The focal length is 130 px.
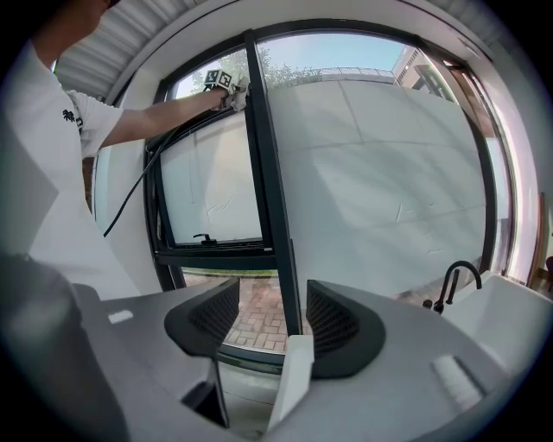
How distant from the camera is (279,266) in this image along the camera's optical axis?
47.8 centimetres

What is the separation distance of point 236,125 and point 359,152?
0.624 meters

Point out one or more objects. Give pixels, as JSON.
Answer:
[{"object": "window handle", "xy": [208, 242]}]

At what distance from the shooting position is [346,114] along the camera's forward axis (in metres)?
0.478

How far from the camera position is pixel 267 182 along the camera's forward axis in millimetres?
473

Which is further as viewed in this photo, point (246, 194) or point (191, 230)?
point (191, 230)

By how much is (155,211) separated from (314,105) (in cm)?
112.7

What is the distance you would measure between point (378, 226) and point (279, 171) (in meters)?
0.487

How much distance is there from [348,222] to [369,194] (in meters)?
0.152

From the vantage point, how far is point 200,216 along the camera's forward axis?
0.715 meters

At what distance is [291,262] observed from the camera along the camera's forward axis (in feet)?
1.553

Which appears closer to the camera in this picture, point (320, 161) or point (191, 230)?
point (320, 161)

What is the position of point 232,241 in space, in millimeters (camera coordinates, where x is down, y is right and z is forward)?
(130, -220, 674)

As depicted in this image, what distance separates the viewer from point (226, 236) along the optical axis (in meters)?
0.691

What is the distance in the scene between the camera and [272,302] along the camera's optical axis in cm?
144.9

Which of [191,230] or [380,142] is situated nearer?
[380,142]

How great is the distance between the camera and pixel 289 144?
533mm

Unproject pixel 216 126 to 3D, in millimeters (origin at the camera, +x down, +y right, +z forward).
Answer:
(-516, -328, 622)
